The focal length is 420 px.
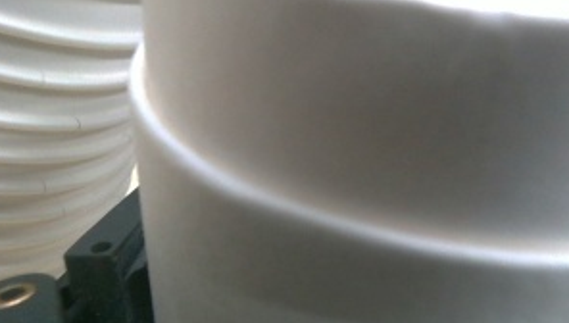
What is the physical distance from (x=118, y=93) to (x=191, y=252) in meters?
0.08

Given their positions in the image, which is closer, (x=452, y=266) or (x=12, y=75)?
(x=452, y=266)

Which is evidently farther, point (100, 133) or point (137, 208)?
point (100, 133)

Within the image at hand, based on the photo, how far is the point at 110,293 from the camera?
0.07 meters

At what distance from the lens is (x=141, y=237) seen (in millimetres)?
83

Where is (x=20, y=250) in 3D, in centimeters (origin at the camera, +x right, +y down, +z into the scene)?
(-8.4, 2.9, 14.0)

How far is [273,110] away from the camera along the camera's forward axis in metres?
0.05

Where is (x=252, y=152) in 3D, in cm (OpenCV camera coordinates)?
(-0.4, -0.1, 5.2)

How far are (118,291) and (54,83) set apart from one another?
2.41 inches

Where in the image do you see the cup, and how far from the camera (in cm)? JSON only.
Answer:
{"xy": [416, 181], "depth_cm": 4.6}

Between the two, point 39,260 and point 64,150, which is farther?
point 39,260

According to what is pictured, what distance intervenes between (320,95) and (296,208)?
14mm

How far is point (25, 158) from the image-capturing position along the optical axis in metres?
0.12

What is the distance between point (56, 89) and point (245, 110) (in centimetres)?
8.1

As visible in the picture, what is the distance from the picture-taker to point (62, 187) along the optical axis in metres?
0.13

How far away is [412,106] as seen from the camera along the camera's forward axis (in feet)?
0.14

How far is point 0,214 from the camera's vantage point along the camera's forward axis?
127mm

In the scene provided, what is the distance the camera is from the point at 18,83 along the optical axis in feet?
0.35
